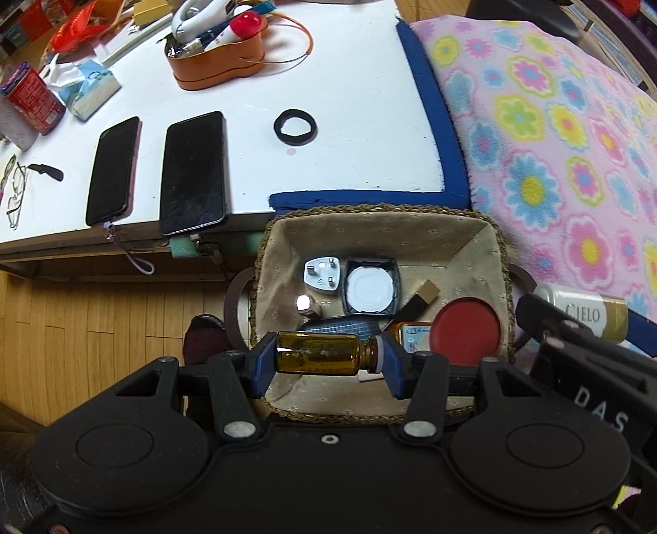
Can you estimate how far the spot at pixel (506,144) is from the spot at pixel (280,70)? [centimetres] Roughly is fine. Use a full sentence. Answer: The spot at pixel (506,144) lies at a distance from the spot at pixel (280,70) of about 31 centimeters.
need distance the spot at pixel (435,127) to the spot at pixel (430,221)
[centimetres] Roughly is fine. Use a full sentence. Answer: As the crow flies, the spot at pixel (435,127) to the spot at pixel (430,221) is 14 centimeters.
camera to the spot at pixel (280,70) distance pls
[centimetres] Roughly is fine. Use a full sentence. Answer: Along the camera's viewing axis, the spot at pixel (280,70) is 36 centimeters out.
How far into the scene is the spot at pixel (196,284), counting from the camera? [centimetres] Roughly is fine. Use a full sentence. Answer: The camera is separated from the spot at pixel (196,284) by 57 centimeters.
